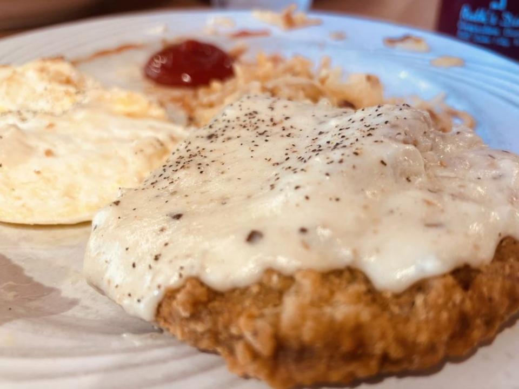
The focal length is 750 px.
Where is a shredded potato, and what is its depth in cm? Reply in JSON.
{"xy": [299, 88], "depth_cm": 29.2}
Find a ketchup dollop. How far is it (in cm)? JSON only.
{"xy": [188, 65], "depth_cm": 33.5}
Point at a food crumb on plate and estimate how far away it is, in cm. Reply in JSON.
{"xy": [286, 18], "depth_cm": 36.4}
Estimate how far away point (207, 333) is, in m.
0.204
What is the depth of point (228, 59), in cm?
34.5
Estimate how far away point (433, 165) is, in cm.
22.0
